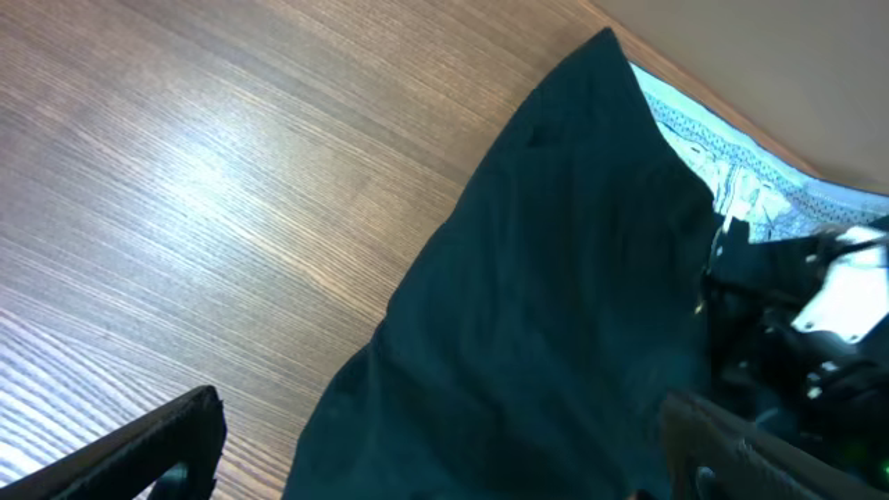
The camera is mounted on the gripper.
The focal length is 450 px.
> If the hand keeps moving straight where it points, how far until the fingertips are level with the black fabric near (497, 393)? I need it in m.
~0.190 m
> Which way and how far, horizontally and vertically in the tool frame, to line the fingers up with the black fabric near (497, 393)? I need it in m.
right: 0.040 m / down: 0.177 m
